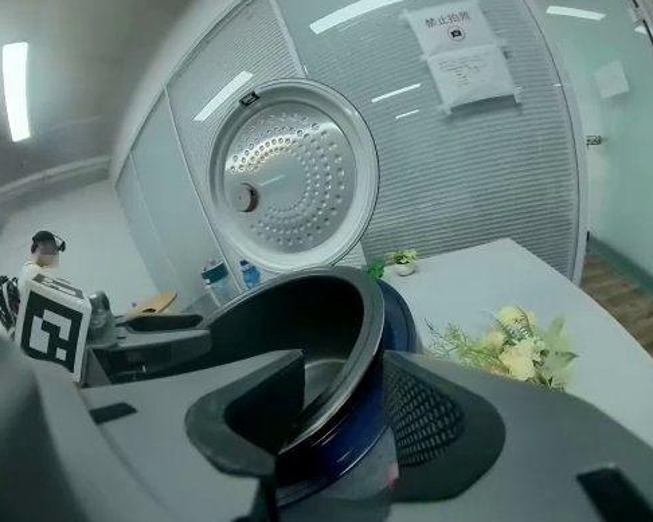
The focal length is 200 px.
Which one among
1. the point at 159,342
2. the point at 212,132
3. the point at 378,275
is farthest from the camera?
the point at 212,132

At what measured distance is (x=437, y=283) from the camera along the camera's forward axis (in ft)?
1.651

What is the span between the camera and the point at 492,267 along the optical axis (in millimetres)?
456

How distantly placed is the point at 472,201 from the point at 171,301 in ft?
7.034

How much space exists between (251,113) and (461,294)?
544 millimetres

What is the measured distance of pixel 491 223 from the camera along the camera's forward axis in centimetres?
73.5

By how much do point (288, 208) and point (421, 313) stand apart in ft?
1.180

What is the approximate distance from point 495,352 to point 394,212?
0.786 metres

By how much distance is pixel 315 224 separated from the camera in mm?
274

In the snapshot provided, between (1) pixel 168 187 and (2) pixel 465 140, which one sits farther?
(1) pixel 168 187

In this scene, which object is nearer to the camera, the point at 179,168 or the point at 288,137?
the point at 288,137

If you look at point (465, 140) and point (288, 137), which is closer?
point (288, 137)

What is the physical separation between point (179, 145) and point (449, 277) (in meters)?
1.892

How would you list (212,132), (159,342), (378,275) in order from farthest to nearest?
(212,132), (378,275), (159,342)

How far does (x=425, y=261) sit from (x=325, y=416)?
0.645 meters

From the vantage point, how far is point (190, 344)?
0.593ft

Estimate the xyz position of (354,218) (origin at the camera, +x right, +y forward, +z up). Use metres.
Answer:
(0.034, 0.248, 0.054)

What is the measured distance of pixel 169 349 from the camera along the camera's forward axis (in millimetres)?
162

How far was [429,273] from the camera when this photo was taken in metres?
0.565

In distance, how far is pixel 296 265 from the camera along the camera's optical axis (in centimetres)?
29.4

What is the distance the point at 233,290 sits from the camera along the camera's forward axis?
55.0cm

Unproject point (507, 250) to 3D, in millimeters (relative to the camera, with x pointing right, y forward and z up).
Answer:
(548, 490, 27)

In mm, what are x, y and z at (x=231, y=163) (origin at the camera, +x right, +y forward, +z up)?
(-147, 280, 149)
